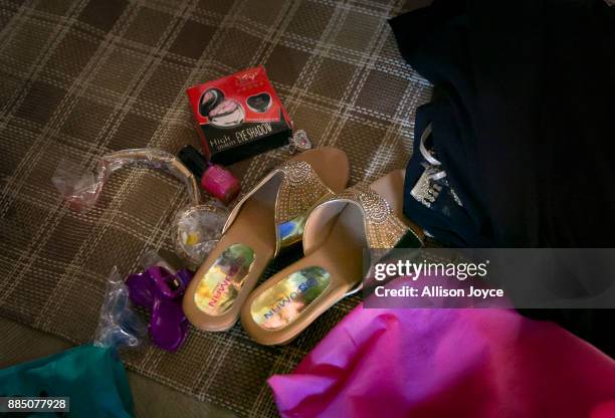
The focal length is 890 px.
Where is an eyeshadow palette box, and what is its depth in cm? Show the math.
Location: (239, 116)
Opposite edges: (191, 107), (291, 126)
Span in pixels = sqrt((291 - 191)**2 + (126 - 107)**2) = 102 px
Real span ~ 10.5 cm
Distance = focal length * real span / span in pixels = 890 * 10.5 / 102 = 91.6 cm
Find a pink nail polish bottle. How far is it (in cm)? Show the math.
Location: (210, 175)
Opposite edges: (181, 150), (236, 196)
Span in pixels = sqrt((236 - 181)**2 + (196 - 150)**2) = 72 px
Real span ~ 7.2 cm
Distance = focal length * real span / span in pixels = 890 * 7.2 / 72 = 89.0 cm
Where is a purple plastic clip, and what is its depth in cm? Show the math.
Location: (162, 303)
Opposite edges: (152, 266), (176, 350)
Span in pixels = sqrt((176 - 152)**2 + (350 - 266)**2) = 87 px
Real span ~ 8.2 cm
Distance = focal length * real span / span in pixels = 890 * 8.2 / 87 = 83.9 cm
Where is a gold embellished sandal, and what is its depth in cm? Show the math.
Location: (261, 233)
Opposite edges: (191, 322), (332, 149)
Span in pixels = sqrt((332 - 191)**2 + (322 - 149)**2) = 223 px
Real span ~ 21.4 cm
Distance = focal length * real span / span in pixels = 890 * 21.4 / 223 = 85.4 cm
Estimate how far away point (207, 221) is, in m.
0.888
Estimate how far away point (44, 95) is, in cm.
96.9
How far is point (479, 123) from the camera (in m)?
0.826
